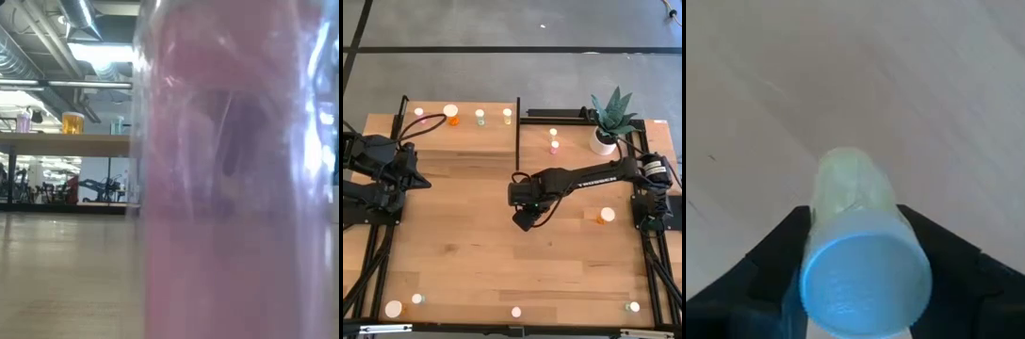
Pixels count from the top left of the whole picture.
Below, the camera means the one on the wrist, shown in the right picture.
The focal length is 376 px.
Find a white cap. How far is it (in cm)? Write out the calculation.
Position in the image: (866, 282)
Edge pixels: (801, 275), (931, 275)
Span in pixels = 931 - 801 = 130 px
Physical span ≈ 2.5 cm
Depth = focal length × physical span / span in pixels = 376 × 2.5 / 130 = 7.2 cm
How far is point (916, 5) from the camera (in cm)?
15.3
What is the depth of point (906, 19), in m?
0.154
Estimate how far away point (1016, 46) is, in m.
0.155
